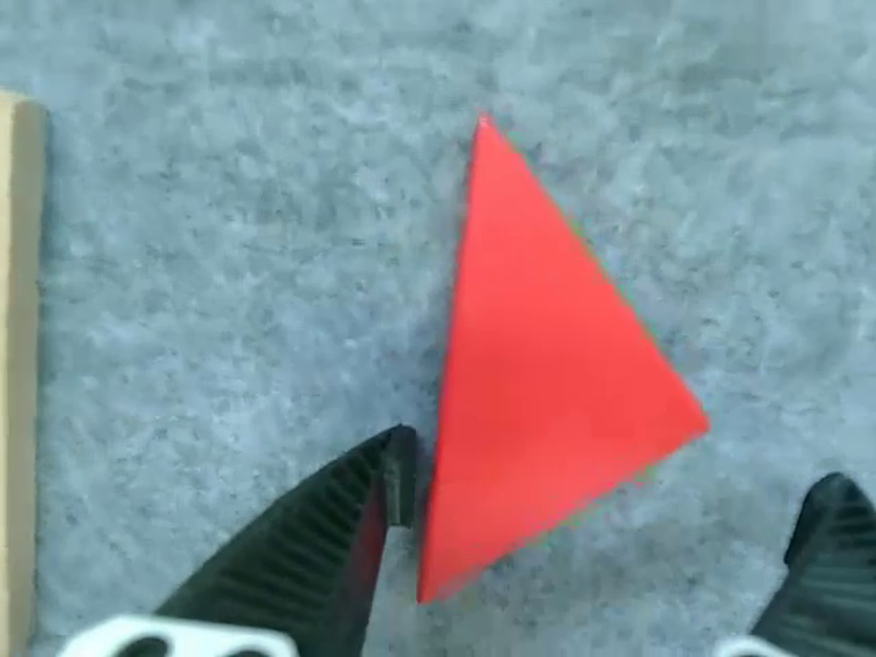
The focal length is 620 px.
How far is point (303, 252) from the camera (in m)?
0.110
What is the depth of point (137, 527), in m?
0.130
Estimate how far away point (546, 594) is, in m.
0.135
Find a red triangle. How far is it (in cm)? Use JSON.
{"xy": [564, 400], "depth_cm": 11.0}
